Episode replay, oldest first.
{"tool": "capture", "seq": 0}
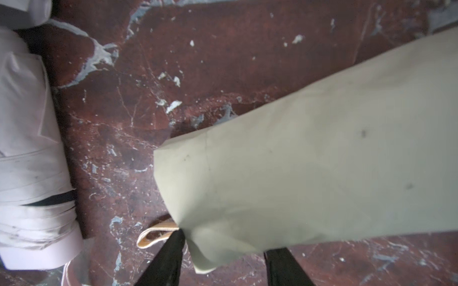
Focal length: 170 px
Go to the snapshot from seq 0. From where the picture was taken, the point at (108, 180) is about 127 millimetres away.
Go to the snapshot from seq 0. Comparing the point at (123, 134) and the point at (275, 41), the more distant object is the point at (123, 134).
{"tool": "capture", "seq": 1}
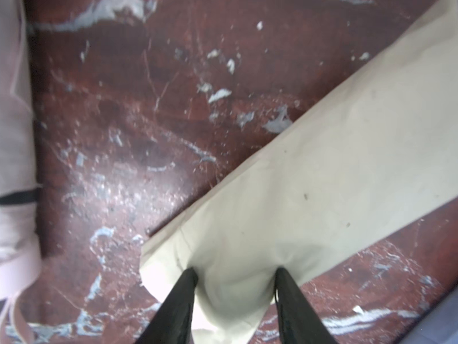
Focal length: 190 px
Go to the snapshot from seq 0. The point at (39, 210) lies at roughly 107 millimetres from the camera.
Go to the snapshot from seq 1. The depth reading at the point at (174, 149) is 108 millimetres.
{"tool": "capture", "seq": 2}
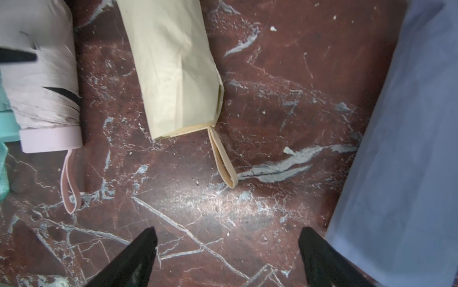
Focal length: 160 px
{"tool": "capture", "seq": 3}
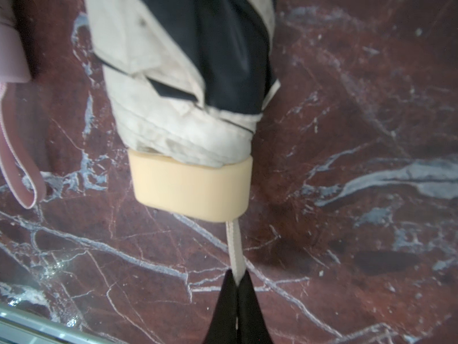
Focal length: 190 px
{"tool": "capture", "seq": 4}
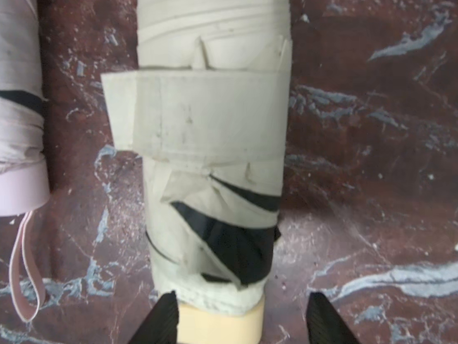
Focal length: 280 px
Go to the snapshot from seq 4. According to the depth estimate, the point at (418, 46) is 120 millimetres from the camera.
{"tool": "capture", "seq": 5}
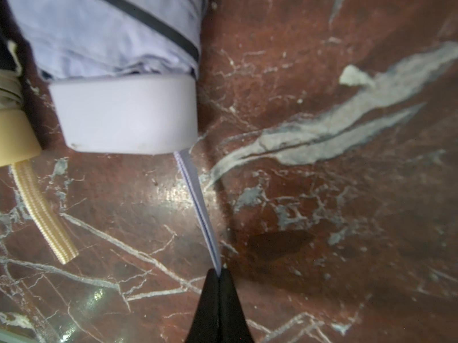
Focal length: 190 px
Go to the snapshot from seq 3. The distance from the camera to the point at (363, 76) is 76 millimetres.
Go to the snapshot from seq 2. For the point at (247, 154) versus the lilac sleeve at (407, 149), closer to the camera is the lilac sleeve at (407, 149).
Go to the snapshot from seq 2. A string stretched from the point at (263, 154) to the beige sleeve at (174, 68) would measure 100 millimetres.
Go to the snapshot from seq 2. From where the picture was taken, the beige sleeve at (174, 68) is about 115 millimetres away.
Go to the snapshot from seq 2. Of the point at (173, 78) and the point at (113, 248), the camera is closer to the point at (173, 78).
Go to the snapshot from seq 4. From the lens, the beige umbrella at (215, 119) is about 97 millimetres away.
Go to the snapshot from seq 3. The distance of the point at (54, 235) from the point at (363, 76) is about 210 millimetres.
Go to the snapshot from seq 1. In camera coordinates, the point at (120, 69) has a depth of 96 millimetres.
